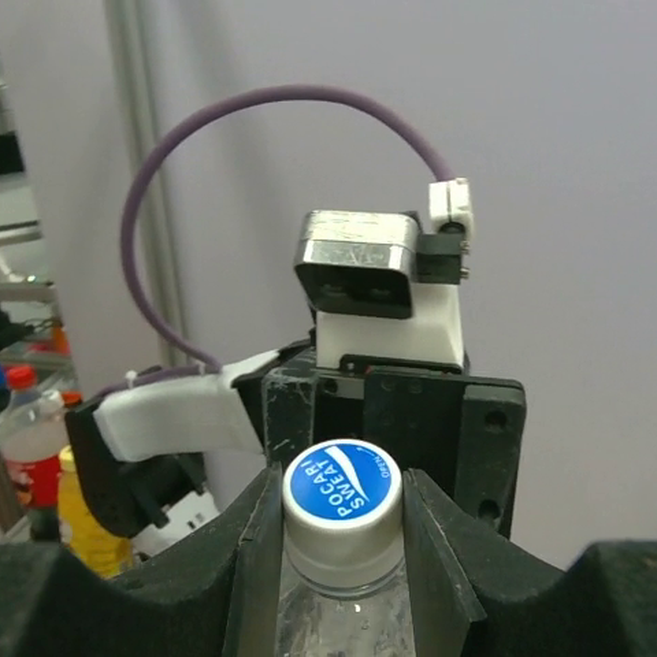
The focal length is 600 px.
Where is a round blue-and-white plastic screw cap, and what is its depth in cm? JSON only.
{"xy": [341, 478], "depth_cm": 13.4}
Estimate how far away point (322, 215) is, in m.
0.21
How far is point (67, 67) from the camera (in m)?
0.76
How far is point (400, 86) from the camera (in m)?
0.59
